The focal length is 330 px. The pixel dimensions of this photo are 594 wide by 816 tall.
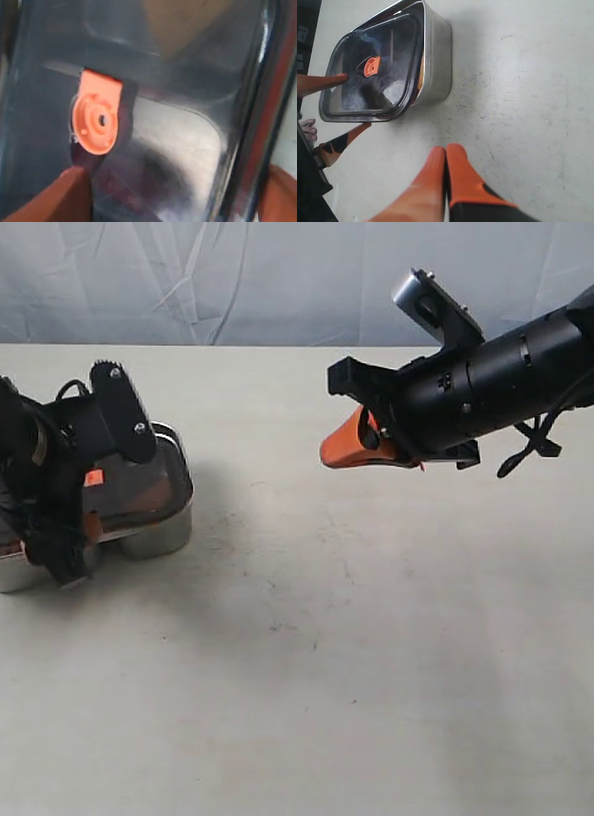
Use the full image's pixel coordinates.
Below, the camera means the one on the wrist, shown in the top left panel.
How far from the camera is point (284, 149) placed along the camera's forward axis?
0.612 feet

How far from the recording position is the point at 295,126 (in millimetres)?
181

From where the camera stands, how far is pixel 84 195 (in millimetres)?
110

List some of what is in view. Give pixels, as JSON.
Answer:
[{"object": "cheese", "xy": [181, 17]}]

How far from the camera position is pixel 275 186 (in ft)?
0.327

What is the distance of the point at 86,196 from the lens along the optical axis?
0.114 metres
